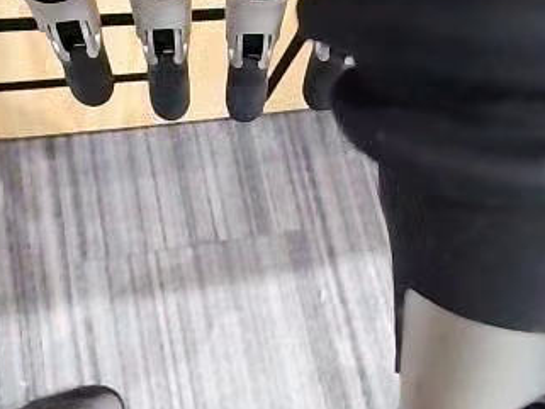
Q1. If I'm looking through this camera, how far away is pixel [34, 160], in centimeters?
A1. 61.4

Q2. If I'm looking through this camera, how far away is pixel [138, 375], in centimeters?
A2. 57.0

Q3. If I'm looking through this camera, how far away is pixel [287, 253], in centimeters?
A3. 67.4

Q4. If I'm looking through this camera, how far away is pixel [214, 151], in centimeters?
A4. 69.0

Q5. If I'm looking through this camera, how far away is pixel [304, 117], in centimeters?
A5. 74.9

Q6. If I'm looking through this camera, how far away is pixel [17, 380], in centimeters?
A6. 53.1

